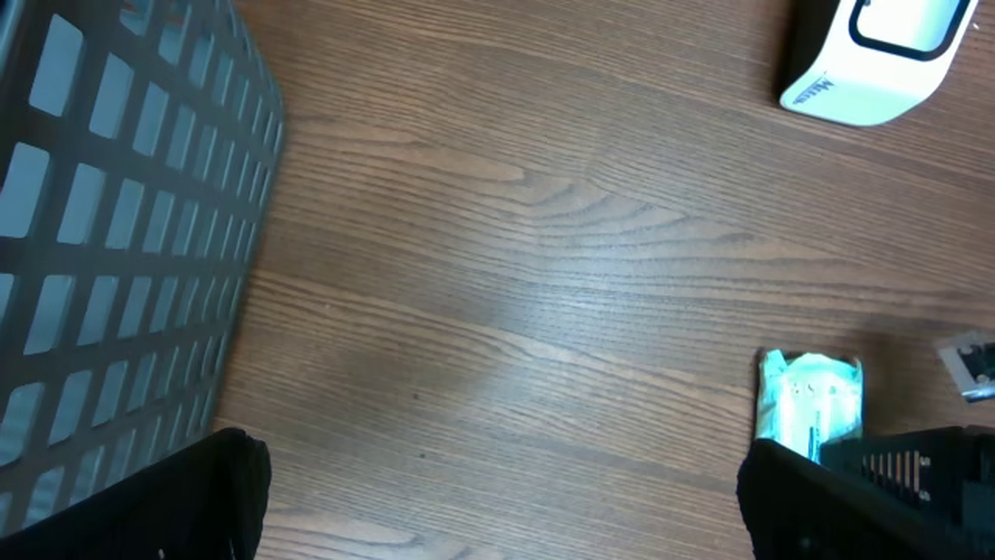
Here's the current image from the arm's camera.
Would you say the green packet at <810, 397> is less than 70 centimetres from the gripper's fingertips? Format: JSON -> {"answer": true}
